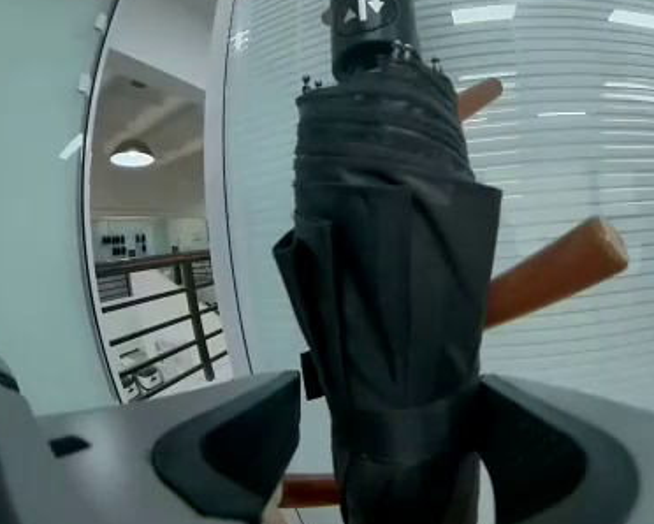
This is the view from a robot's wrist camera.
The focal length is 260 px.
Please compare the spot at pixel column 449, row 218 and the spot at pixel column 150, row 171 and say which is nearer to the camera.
The spot at pixel column 449, row 218.
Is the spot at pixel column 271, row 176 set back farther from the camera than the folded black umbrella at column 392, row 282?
Yes.
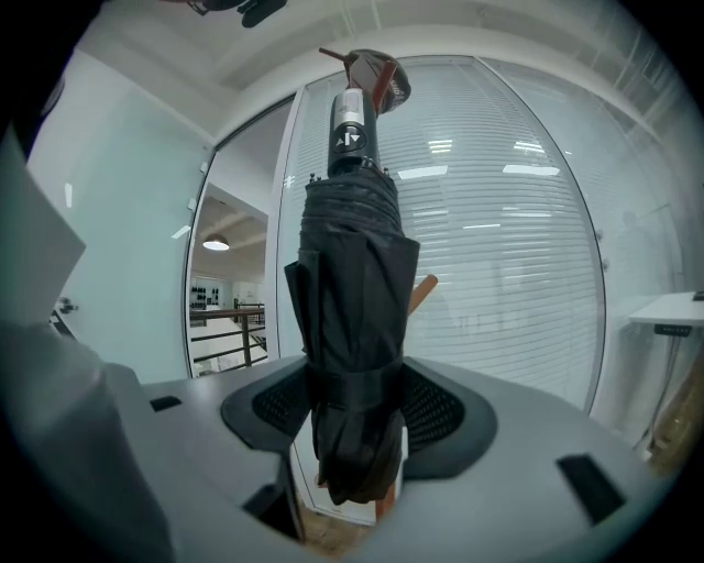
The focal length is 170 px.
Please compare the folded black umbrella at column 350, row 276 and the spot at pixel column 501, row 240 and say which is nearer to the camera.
The folded black umbrella at column 350, row 276.
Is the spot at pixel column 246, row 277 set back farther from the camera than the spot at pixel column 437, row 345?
Yes.
